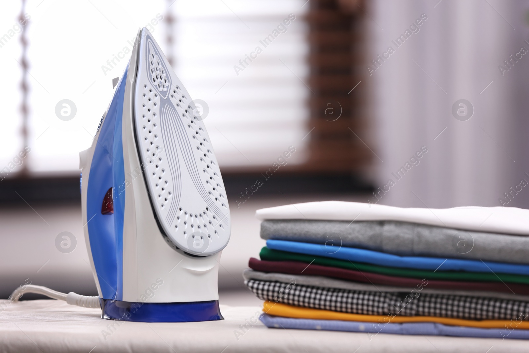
Does the transparent blue base @ x=160, y=310 appear closer to the camera than the white power cord @ x=57, y=296 in this picture?
Yep.
Estimate how far from the lens the steam iron @ x=154, y=199 is. (in centimetres) Just the number.
59.9
I want to know how far the spot at pixel x=368, y=266 is from the camera. (in centimetres) Just the number.
55.4
Report the depth value at the spot at pixel x=355, y=263. (in centimetres) Just the number.
56.0
Find the depth of the spot at pixel x=302, y=296. (in centimetres) Just the number.
56.9
